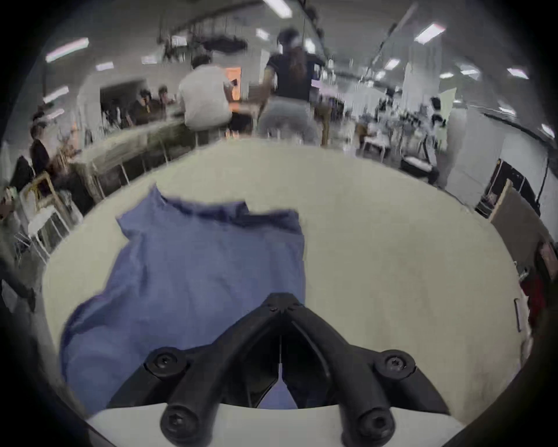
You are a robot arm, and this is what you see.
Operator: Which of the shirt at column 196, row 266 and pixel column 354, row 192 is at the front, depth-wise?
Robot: the shirt at column 196, row 266
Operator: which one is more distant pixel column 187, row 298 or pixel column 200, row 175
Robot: pixel column 200, row 175
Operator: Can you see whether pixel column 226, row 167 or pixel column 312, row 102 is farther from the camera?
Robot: pixel column 312, row 102
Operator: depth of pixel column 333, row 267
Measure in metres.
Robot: ~0.240m
